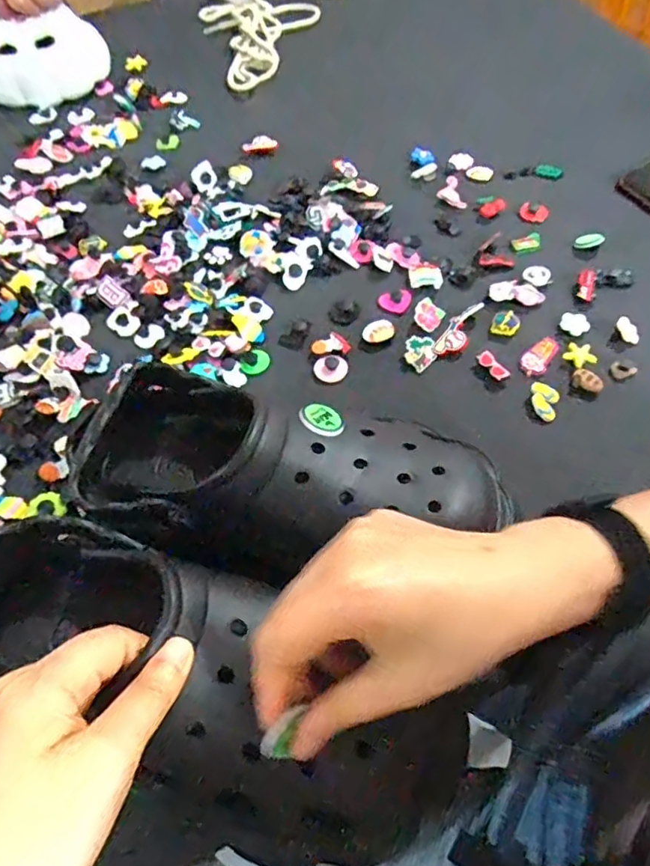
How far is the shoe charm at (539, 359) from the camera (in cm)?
45.9
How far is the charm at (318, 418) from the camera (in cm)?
33.3
